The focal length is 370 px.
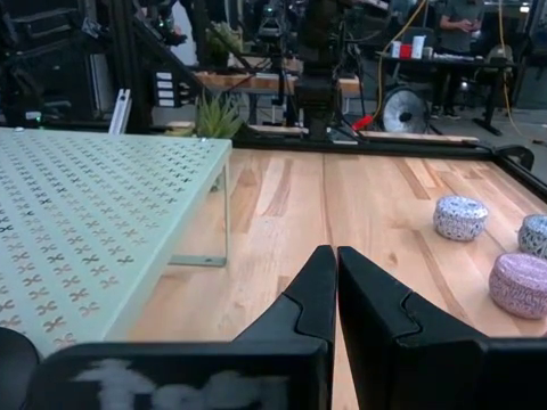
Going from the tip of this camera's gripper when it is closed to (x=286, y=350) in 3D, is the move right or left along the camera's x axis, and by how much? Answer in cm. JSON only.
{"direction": "left", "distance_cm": 1.9}

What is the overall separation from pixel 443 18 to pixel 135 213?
15.597 feet

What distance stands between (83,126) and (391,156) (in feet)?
2.058

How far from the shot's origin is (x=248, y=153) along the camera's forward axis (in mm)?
730

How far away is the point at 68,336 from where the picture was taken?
135 mm

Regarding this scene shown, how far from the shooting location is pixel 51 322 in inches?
5.55

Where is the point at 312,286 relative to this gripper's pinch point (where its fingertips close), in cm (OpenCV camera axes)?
(-1.2, 0.0, -3.0)

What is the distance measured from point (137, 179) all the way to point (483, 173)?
621 mm

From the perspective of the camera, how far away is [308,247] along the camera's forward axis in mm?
434

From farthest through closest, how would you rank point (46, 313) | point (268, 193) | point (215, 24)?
point (215, 24)
point (268, 193)
point (46, 313)

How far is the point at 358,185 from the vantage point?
1.961 feet

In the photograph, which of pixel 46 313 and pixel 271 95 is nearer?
pixel 46 313

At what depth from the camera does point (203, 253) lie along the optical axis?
423 millimetres

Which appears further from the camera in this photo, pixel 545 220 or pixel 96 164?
pixel 545 220

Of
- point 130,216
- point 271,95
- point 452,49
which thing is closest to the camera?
point 130,216

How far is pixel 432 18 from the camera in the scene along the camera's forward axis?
13.074 feet

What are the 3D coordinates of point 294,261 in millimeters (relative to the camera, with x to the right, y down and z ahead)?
(24, 62, 410)

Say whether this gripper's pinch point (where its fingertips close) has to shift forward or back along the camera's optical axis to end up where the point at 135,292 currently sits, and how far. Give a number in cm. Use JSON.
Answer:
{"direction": "forward", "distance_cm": 5.1}

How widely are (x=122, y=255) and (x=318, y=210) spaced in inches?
14.34

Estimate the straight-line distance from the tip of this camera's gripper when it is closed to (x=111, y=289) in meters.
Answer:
0.100

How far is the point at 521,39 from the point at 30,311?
5.368 m

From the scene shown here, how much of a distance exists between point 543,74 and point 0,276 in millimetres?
5624

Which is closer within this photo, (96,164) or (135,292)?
(135,292)

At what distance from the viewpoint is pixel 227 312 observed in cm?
34.0

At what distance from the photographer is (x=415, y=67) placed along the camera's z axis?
4052 mm

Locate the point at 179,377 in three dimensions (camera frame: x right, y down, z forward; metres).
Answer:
(-0.009, 0.016, 0.035)

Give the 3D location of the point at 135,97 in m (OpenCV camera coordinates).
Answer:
(-0.265, -0.208, 0.741)
